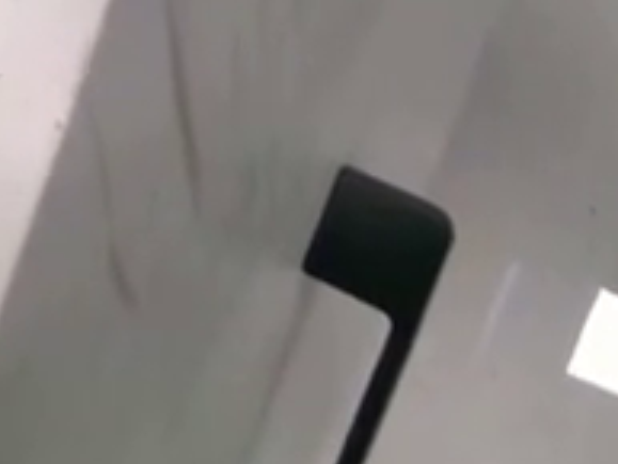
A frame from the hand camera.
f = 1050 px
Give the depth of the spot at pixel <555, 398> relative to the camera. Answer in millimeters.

Somewhere near 611mm.

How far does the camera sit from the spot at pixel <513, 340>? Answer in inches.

Looks like 24.2in.

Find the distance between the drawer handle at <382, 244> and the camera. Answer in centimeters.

About 21.0cm.

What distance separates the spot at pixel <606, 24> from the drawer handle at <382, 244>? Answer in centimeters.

About 43.2cm, straight-line.

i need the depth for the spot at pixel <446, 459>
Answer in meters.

The camera is 0.626m from the spot at pixel <446, 459>.

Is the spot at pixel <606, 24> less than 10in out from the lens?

no

